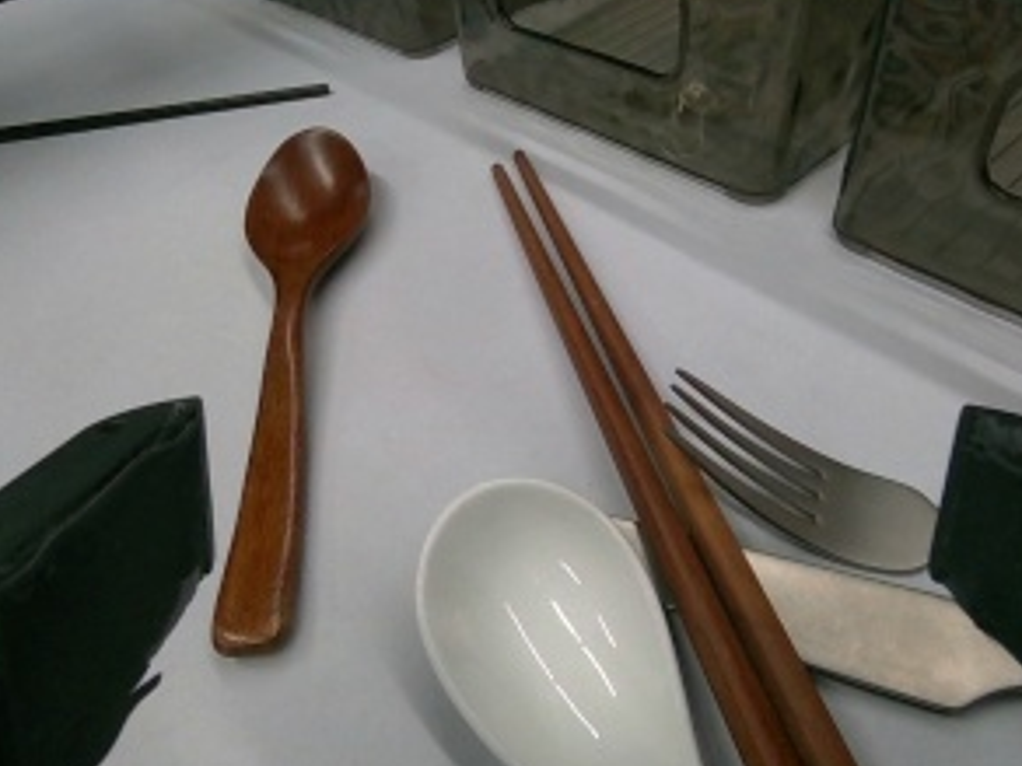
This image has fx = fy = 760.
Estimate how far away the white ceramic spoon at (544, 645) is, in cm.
13.5
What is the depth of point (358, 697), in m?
0.15
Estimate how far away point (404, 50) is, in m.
0.34
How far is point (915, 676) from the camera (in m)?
0.13
